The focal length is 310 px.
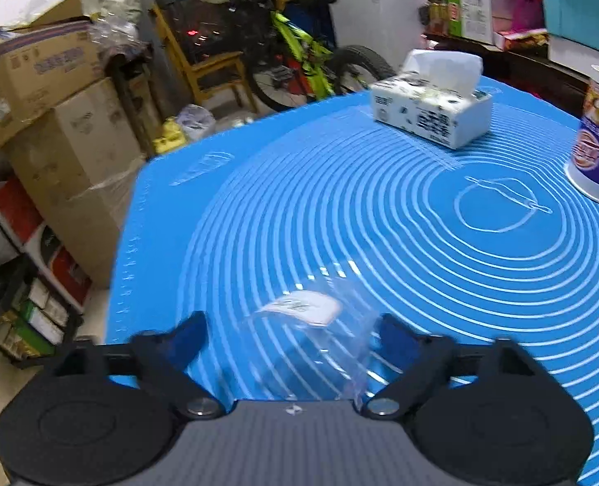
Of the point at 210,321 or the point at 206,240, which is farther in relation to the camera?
the point at 206,240

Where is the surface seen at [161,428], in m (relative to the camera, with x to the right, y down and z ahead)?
(-0.027, 0.037, 0.048)

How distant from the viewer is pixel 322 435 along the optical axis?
51 mm

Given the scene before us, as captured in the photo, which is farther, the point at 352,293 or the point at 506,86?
the point at 506,86

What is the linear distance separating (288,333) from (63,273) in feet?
3.223

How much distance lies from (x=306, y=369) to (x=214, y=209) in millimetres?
191

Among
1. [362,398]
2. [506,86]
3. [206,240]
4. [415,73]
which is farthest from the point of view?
[506,86]

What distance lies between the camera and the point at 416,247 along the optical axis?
208 mm

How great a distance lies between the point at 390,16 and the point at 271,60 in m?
0.624

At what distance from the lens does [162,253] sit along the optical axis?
26.1 centimetres

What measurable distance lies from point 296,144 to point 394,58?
1.243 meters

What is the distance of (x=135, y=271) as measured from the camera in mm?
250

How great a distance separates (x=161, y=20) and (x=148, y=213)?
5.570 feet

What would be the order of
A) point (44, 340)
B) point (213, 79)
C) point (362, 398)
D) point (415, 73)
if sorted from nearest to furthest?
point (362, 398) → point (415, 73) → point (44, 340) → point (213, 79)

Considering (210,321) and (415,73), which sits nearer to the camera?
(210,321)

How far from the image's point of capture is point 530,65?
0.597m

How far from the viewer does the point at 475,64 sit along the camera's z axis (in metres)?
0.240

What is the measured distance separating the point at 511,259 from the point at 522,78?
3.412 ft

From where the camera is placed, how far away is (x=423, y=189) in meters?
0.255

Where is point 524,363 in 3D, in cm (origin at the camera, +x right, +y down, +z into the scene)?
(6.7, 3.6, 6.8)

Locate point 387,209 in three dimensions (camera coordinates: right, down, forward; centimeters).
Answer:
(7.2, -2.7, 24.4)

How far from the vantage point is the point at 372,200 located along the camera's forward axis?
25.6 centimetres

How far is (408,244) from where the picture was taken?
0.212 metres
